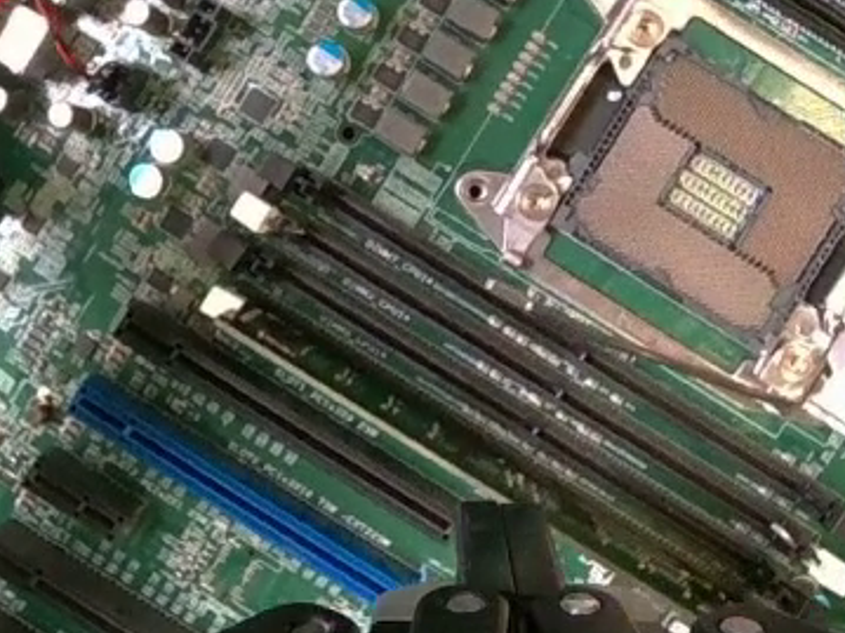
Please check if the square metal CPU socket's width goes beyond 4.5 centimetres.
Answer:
Yes
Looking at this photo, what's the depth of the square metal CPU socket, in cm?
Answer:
21.5 centimetres
